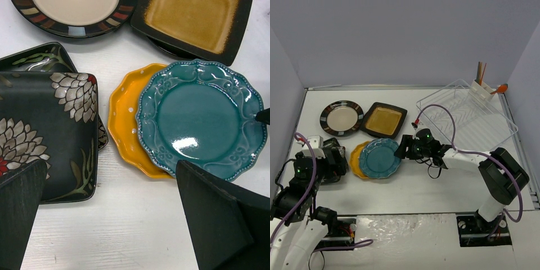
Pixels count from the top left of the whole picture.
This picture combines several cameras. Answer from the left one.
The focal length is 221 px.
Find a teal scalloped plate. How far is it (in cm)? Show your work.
Location: (201, 118)
Endpoints: (136, 114), (265, 124)
Size in pixels = √((265 − 136)² + (124 − 114)²) = 129 px
Physical size ≈ 19.8 cm
Depth = focal length × physical size / size in pixels = 221 × 19.8 / 129 = 33.9 cm
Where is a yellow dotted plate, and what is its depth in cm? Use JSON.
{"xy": [124, 112], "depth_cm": 35.7}
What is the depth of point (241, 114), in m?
0.349
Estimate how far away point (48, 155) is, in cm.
30.4
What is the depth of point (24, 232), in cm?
11.6
